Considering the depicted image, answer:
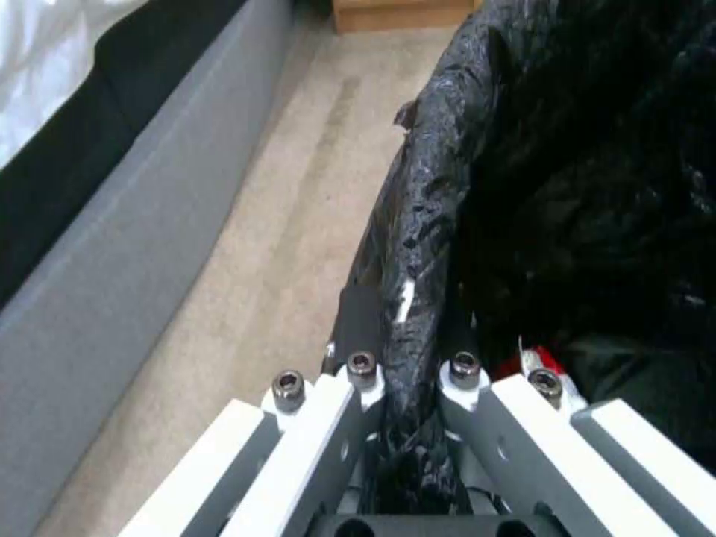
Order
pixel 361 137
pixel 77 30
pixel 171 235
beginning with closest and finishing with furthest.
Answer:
pixel 77 30 → pixel 171 235 → pixel 361 137

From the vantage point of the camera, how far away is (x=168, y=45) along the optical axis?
1.855ft

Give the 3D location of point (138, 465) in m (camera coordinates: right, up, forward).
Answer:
(-0.288, -0.188, 0.473)

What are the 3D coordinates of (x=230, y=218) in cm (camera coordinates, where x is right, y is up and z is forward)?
(-25.0, 7.7, 70.4)

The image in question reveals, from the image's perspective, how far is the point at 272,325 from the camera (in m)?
0.56

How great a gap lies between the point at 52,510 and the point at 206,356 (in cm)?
22.3

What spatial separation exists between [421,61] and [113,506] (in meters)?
0.90

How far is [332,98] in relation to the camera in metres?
0.89

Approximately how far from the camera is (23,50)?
1.130 ft

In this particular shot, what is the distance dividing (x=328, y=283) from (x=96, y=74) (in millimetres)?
366

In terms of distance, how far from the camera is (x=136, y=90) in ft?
1.70

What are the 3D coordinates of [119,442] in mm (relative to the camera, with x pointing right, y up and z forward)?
(-326, -174, 493)

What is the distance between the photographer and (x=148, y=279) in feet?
1.78

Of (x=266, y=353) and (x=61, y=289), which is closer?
(x=61, y=289)

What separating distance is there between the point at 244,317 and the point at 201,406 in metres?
0.12

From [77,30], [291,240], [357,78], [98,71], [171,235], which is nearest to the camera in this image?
[77,30]

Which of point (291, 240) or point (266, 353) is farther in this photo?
point (291, 240)

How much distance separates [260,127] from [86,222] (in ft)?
1.47

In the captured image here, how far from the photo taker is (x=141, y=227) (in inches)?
20.49

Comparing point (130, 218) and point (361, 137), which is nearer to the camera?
point (130, 218)

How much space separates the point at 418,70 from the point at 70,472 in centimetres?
88.1

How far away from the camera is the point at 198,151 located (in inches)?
24.36

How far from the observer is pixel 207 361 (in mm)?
543
